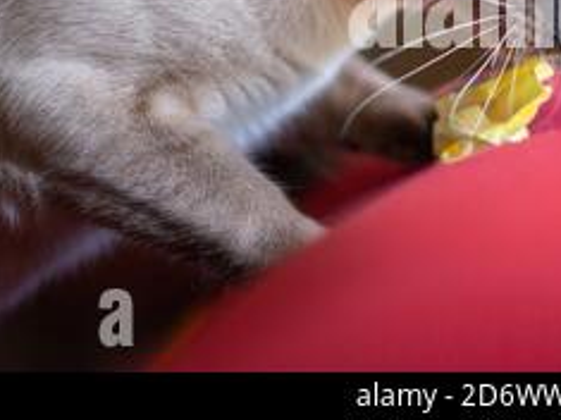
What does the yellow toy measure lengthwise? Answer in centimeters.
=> It's about 4.5 centimeters long.
